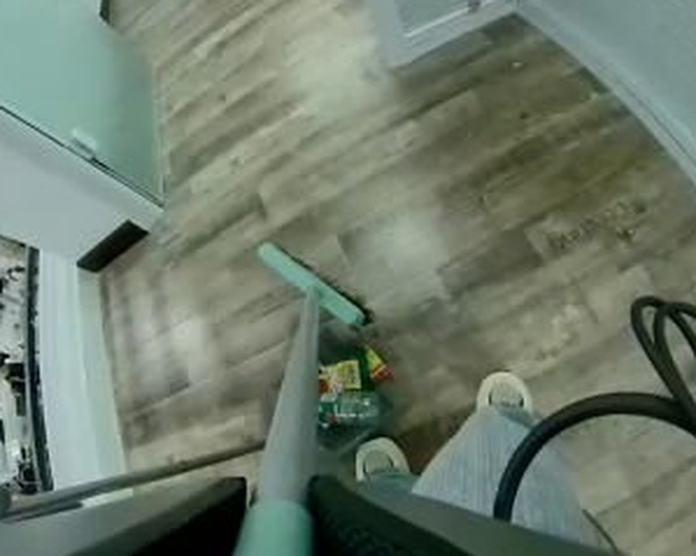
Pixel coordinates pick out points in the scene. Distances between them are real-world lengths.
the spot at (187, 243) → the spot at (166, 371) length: 0.403 meters
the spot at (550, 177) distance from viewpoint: 0.777 meters
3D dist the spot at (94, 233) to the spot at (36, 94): 0.483 meters
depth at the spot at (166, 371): 0.905 meters
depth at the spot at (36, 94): 0.685 meters
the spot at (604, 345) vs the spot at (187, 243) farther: the spot at (187, 243)
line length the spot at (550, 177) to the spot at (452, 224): 0.257 meters
